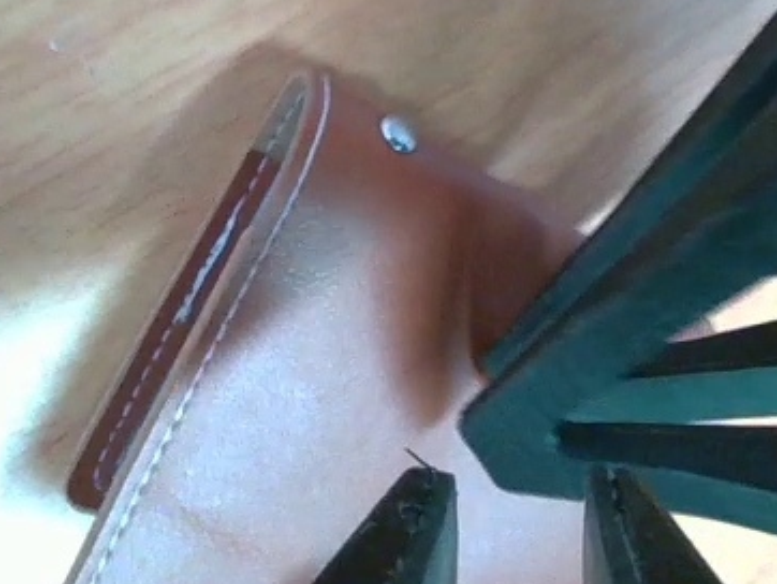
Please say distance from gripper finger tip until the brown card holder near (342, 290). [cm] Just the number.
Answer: 4.7
